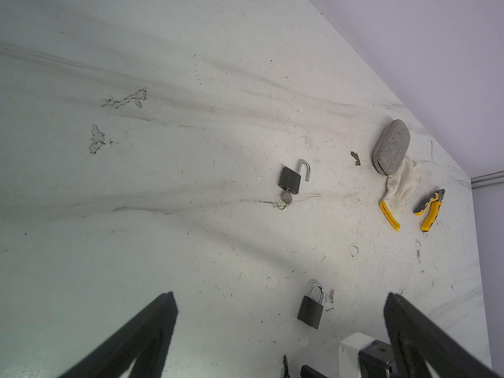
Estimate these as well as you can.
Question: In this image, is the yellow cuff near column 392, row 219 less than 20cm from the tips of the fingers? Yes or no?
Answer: No.

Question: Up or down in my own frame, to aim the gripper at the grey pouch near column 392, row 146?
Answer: Down.

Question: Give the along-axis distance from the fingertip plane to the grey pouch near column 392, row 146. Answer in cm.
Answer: Around 37.0cm.

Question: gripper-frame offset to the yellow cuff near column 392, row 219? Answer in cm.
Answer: 22.8cm to the right, 16.5cm down, 29.6cm forward.

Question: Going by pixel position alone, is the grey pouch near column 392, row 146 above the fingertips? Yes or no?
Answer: Yes.

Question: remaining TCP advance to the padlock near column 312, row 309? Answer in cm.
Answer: Around 12.2cm.

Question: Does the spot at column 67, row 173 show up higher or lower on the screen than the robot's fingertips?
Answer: Higher.

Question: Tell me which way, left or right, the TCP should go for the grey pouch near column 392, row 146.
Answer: Right.

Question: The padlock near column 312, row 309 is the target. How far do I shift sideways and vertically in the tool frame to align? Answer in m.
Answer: 0.041m to the right, 0.175m down.

